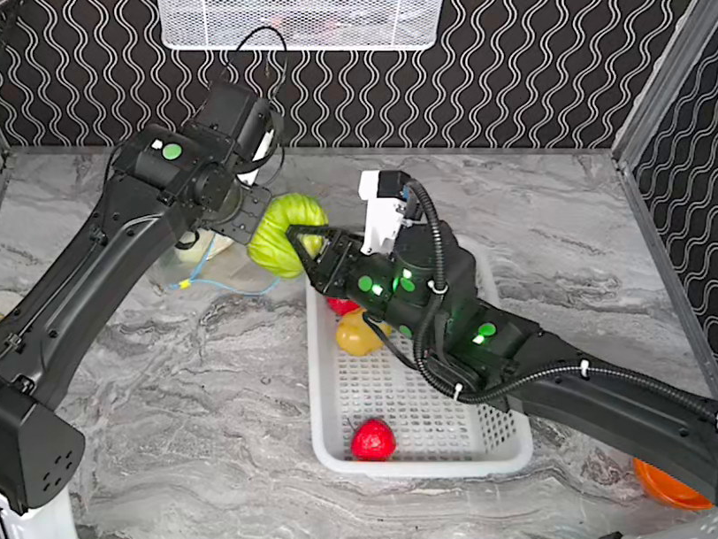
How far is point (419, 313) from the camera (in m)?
0.599
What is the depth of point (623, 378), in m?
0.523
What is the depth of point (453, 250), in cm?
58.2
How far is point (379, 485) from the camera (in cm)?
85.7
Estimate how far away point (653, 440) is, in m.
0.481
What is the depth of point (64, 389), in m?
0.487
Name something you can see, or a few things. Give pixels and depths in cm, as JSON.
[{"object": "red toy fruit front", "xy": [372, 440], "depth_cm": 82.9}]
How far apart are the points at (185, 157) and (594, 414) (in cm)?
38.0
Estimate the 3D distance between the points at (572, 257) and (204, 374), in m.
0.625
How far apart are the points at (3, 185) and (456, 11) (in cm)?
84.3
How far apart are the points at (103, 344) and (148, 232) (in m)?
0.526
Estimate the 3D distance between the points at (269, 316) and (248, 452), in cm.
21.1
